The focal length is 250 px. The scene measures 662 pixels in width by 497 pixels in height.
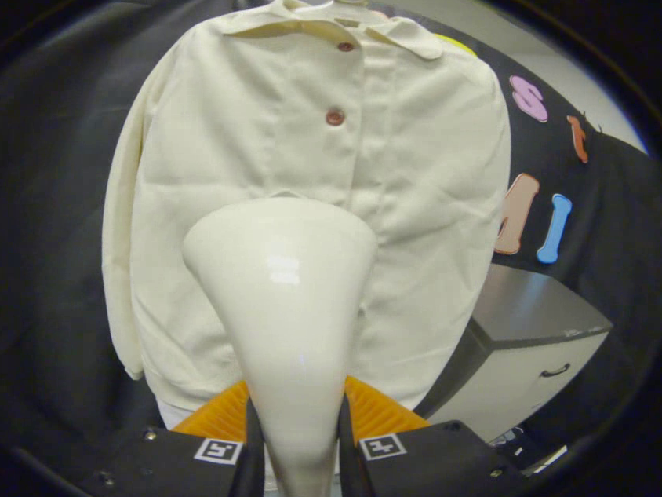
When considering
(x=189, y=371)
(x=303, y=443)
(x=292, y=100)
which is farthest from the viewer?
(x=189, y=371)

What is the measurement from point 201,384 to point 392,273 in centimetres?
22.2

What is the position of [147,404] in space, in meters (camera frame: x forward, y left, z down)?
(0.260, 0.307, 0.304)

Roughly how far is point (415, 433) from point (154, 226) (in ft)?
0.751

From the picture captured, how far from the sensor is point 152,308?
0.596ft

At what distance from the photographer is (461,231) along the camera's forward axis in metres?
0.208

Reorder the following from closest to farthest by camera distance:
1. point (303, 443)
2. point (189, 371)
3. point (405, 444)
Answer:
point (405, 444) < point (303, 443) < point (189, 371)

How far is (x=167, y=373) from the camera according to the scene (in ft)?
0.613

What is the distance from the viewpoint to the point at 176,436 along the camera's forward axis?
50mm

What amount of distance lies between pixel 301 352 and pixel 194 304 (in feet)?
0.452

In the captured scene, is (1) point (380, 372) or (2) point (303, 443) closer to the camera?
(2) point (303, 443)

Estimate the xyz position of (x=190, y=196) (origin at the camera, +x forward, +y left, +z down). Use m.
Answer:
(0.168, 0.106, -0.048)

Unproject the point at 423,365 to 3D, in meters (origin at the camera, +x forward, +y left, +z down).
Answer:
(0.221, -0.099, 0.134)

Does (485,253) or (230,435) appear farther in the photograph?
(485,253)

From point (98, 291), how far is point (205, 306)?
317 millimetres

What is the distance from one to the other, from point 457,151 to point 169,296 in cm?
29.3

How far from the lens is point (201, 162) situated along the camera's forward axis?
0.167m

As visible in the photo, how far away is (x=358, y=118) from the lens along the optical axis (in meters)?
0.172

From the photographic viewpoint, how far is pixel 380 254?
204mm

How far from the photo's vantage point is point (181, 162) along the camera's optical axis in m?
0.163

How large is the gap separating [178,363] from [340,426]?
0.632 feet

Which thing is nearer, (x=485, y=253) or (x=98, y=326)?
(x=485, y=253)

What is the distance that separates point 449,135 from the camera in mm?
185
